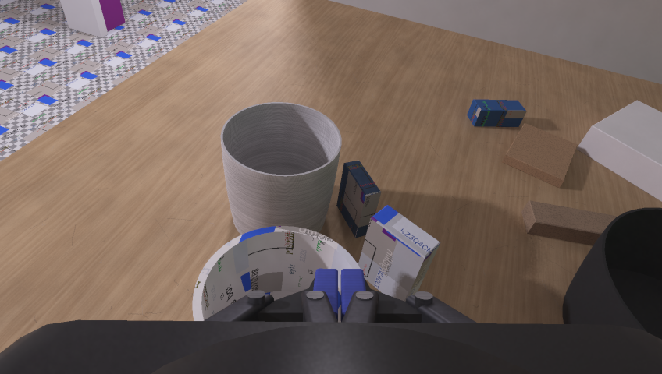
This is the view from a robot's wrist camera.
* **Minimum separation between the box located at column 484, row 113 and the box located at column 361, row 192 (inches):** 8
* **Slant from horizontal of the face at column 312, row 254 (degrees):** 88
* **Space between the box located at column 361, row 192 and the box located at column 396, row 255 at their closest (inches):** 1
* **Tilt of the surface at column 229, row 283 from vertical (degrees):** 4
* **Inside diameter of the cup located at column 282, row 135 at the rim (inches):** 3
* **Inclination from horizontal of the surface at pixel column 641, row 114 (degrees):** 0
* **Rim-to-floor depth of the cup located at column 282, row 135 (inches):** 3
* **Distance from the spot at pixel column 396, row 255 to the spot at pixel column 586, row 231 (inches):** 8
